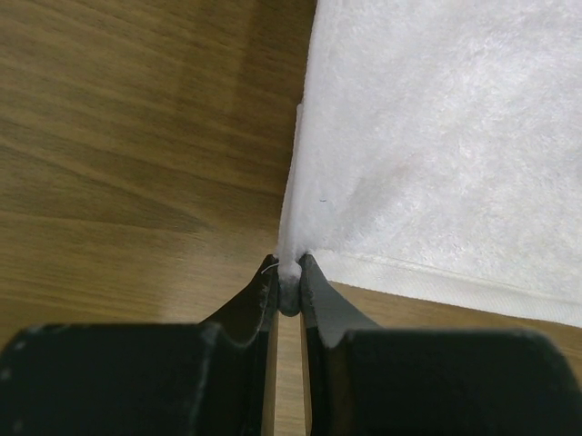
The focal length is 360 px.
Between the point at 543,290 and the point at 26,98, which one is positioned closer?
the point at 26,98

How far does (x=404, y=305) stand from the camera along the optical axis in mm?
199

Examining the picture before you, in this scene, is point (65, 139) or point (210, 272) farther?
point (210, 272)

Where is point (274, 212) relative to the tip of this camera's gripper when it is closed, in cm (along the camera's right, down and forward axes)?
(-0.7, -2.0, 1.6)

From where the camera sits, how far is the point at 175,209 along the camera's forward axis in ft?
0.518

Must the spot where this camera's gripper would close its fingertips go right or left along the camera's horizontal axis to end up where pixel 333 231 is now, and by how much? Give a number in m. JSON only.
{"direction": "right", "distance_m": 0.019}

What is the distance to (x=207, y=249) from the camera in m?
0.168

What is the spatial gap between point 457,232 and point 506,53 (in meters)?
0.079

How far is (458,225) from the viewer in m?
0.165

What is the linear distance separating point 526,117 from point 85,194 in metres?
0.194

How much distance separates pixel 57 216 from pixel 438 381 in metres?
0.167

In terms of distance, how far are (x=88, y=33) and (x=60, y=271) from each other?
10.3 centimetres

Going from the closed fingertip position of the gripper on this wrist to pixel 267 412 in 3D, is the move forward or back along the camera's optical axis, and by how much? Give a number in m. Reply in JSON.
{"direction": "back", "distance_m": 0.080}

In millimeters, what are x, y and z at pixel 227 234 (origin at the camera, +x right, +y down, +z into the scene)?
(-31, 8, 166)

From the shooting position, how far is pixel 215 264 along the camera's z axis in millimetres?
171

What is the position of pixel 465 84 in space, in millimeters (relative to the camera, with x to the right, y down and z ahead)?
(71, -55, 145)

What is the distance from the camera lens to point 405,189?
15.5cm

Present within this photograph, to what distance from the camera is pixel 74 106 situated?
136 millimetres

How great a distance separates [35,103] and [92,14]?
4.0 cm

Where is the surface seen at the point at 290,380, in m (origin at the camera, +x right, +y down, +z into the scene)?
(-0.002, 0.098, 0.211)

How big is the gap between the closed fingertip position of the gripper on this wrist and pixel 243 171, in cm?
4.4

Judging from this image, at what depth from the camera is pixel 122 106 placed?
13.9 cm

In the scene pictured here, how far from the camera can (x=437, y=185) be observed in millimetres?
158

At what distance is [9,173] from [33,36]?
0.054 metres

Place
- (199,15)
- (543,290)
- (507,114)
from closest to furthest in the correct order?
1. (199,15)
2. (507,114)
3. (543,290)

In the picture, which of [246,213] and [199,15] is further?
[246,213]

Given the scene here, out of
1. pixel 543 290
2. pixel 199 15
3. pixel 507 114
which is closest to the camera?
pixel 199 15
